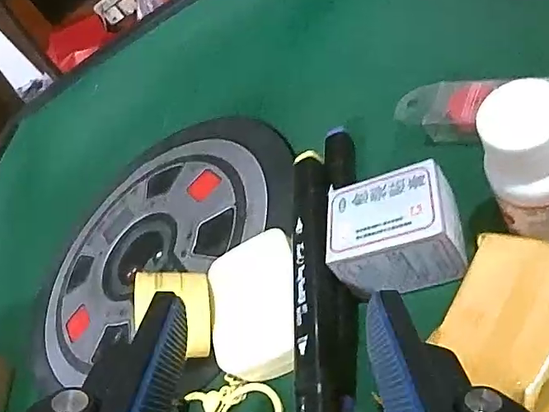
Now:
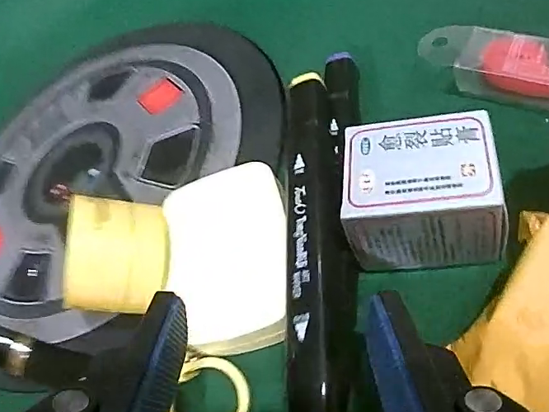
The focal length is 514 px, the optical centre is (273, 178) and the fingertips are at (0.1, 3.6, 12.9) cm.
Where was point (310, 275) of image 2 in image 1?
[307, 308]
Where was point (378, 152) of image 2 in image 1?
[351, 207]
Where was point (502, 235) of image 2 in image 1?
[459, 256]
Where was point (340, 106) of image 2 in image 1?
[336, 172]
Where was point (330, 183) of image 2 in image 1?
[324, 237]
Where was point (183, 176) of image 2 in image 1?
[225, 247]
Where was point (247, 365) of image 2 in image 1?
[280, 385]
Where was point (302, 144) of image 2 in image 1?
[302, 209]
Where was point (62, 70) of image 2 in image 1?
[122, 173]
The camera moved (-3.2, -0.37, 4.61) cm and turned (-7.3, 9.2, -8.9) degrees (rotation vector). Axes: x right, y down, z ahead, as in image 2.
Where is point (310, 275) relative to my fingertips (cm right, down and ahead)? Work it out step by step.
Match in image 1: (307, 308)
Lens distortion: small
Corrected for the turn = (307, 308) rotated by (7.3, -9.2, 8.9) degrees = (210, 238)
Parallax in x = 210 − 310 = -100 px
Pixels from centre = 210 − 273 = -63 px
Depth = (focal length × move right − pixels from centre × move ahead) / parallax = (514 × (-3.2) − (-63) × 4.61) / (-100) = (-1644.8 − (-290.43)) / (-100) = -1354.37 / (-100) = 13.5 cm
Right of the camera = (x − centre x) × depth / focal length = (310 − 273) × 13.5 / 514 = 1.0 cm
Down from the camera = (y − centre y) × depth / focal length = (275 − 178) × 13.5 / 514 = 2.5 cm
From the fingertips = (right, down, depth) − fingertips = (1.0, 2.5, 13.5) − (0.1, 3.6, 12.9) = (0.9, -1.1, 0.6) cm
Between the fingers? maybe
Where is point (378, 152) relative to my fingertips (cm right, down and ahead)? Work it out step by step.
Match in image 1: (351, 207)
Lens distortion: small
Corrected for the turn = (351, 207) rotated by (7.3, -9.2, 8.9) degrees = (268, 147)
Parallax in x = 268 − 378 = -110 px
Pixels from centre = 268 − 273 = -5 px
Depth = (focal length × move right − pixels from centre × move ahead) / parallax = (514 × (-3.2) − (-5) × 4.61) / (-110) = (-1644.8 − (-23.05)) / (-110) = -1621.75 / (-110) = 14.7 cm
Right of the camera = (x − centre x) × depth / focal length = (378 − 273) × 14.7 / 514 = 3.0 cm
Down from the camera = (y − centre y) × depth / focal length = (152 − 178) × 14.7 / 514 = -0.7 cm
From the fingertips = (right, down, depth) − fingertips = (3.0, -0.7, 14.7) − (0.1, 3.6, 12.9) = (2.9, -4.3, 1.8) cm
Between the fingers? no
